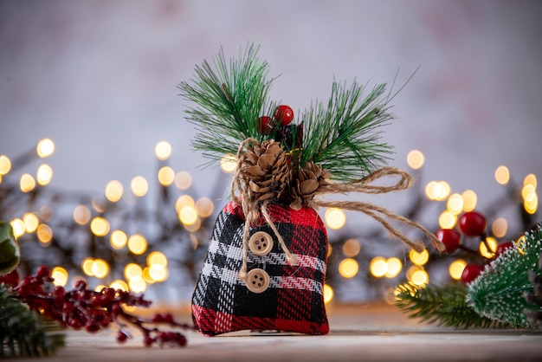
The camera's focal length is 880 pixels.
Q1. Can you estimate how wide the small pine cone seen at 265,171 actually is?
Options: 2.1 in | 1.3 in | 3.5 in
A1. 1.3 in

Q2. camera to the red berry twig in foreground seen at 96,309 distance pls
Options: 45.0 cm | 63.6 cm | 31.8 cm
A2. 45.0 cm

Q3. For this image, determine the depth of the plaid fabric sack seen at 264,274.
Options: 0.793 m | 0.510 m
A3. 0.510 m

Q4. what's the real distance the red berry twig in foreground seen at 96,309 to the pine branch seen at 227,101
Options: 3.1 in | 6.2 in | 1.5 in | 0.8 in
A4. 6.2 in

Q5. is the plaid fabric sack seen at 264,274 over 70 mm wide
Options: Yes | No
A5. Yes

